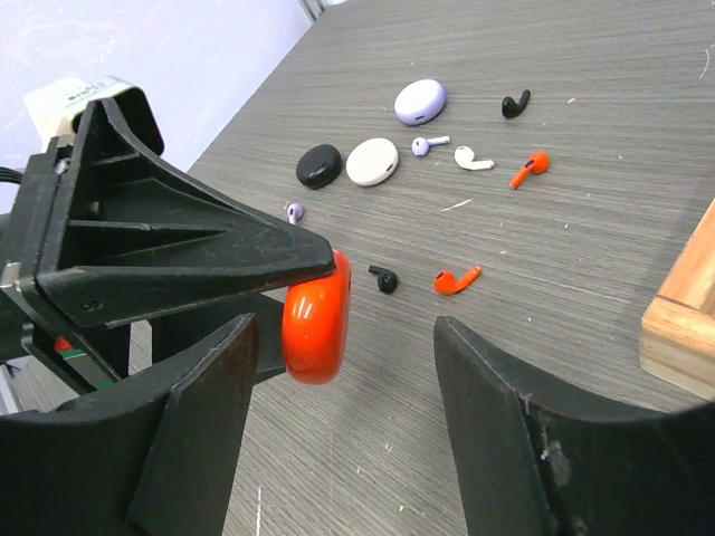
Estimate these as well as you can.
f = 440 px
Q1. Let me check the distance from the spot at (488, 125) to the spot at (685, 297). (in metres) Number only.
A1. 0.232

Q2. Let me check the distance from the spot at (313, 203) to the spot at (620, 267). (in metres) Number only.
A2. 0.268

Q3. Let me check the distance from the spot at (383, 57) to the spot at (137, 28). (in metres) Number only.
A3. 0.332

